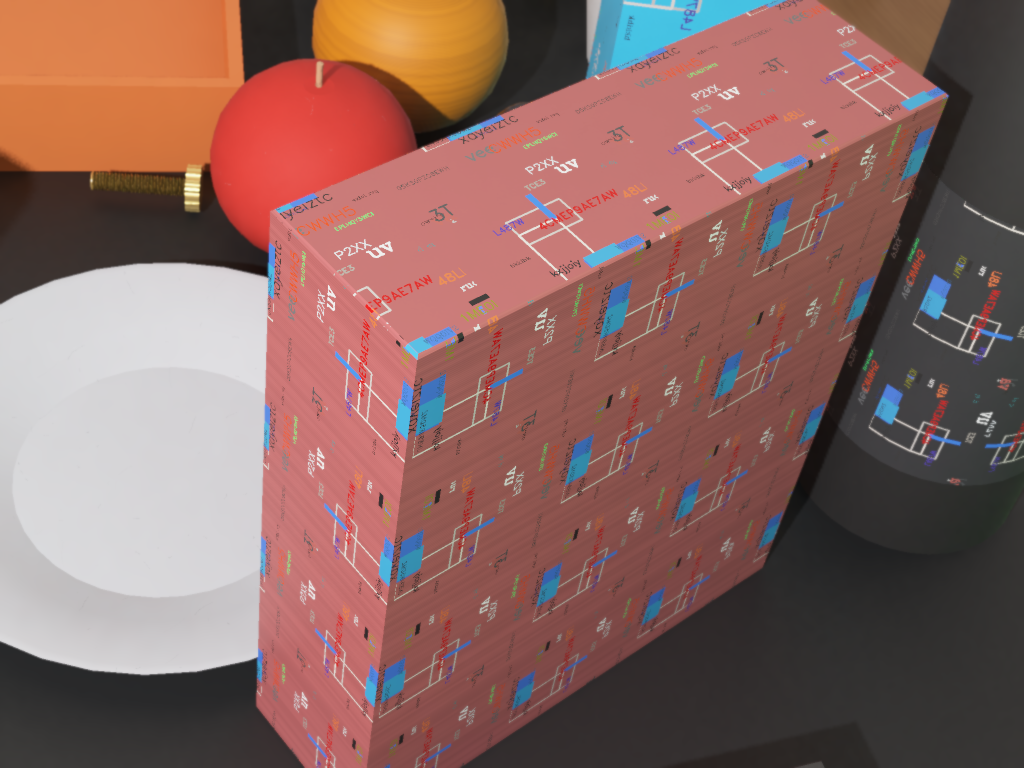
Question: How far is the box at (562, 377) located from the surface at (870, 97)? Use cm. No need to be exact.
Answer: 11 centimetres or so.

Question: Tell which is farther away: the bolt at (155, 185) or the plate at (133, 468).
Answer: The bolt, by depth.

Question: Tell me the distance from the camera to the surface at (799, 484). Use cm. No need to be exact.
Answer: Roughly 63 centimetres.

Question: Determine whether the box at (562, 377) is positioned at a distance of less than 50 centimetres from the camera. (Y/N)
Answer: Y.

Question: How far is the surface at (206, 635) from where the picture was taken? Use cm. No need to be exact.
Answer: Around 53 centimetres.

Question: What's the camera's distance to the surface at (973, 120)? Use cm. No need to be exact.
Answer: Roughly 49 centimetres.

